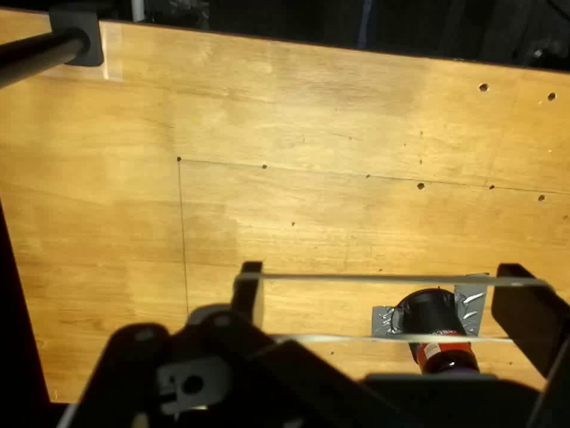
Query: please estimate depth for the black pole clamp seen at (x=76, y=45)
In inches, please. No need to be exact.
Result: 17 inches
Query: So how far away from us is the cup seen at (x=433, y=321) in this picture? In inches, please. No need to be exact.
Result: 23 inches
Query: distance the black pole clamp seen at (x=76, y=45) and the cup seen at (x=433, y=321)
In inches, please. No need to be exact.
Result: 21 inches
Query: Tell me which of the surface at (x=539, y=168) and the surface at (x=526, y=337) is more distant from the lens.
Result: The surface at (x=539, y=168)
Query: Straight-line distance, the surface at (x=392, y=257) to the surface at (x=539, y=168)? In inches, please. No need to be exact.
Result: 8 inches
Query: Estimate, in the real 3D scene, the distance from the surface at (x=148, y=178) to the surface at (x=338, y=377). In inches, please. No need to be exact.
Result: 19 inches
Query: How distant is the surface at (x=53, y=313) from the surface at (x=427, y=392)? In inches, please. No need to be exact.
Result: 27 inches
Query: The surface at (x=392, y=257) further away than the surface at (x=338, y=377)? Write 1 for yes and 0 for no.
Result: 1
